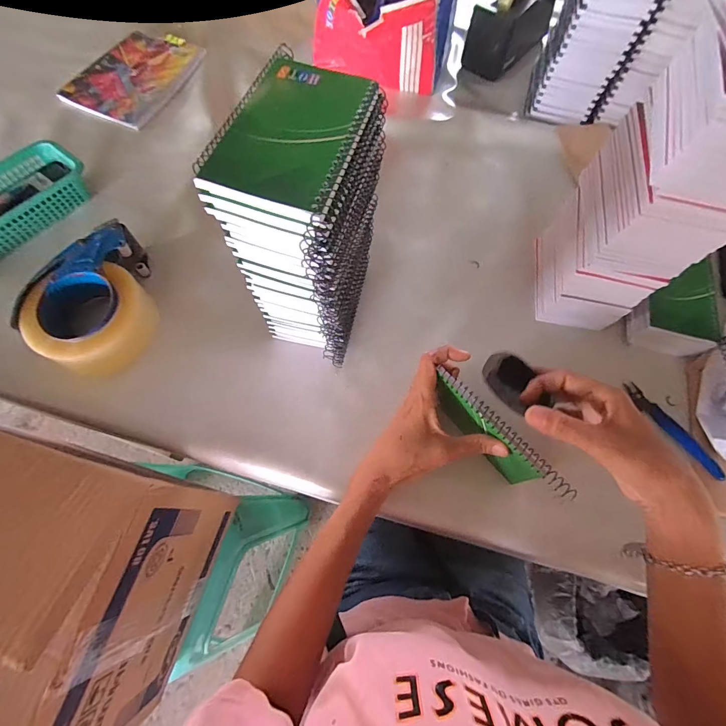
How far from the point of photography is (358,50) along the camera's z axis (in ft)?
1.83

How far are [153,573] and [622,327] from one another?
600 millimetres

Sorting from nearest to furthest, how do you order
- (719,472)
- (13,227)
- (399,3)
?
(719,472), (13,227), (399,3)

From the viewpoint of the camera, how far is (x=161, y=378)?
0.42m

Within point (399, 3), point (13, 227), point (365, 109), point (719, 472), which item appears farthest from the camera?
point (399, 3)

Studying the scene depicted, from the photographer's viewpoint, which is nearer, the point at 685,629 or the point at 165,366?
the point at 685,629

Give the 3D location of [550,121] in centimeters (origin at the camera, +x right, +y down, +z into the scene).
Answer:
(30.3, -39.0, 60.3)

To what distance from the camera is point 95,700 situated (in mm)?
336

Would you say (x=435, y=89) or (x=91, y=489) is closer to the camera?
(x=91, y=489)

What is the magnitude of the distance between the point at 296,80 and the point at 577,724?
0.46 metres

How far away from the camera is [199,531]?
47.8 centimetres

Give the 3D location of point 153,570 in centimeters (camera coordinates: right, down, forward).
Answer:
(-21.4, 21.2, 38.0)

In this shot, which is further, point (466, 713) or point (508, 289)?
point (508, 289)

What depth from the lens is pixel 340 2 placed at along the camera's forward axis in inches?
20.67

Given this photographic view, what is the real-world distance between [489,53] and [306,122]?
555 millimetres

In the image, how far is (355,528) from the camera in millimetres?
337

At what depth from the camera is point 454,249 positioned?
501 mm

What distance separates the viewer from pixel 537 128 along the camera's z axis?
0.60 metres

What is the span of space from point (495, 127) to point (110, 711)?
0.87 metres

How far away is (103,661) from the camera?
0.33 m

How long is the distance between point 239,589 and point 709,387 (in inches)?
43.33

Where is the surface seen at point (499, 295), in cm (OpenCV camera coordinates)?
(17.8, -8.8, 48.5)
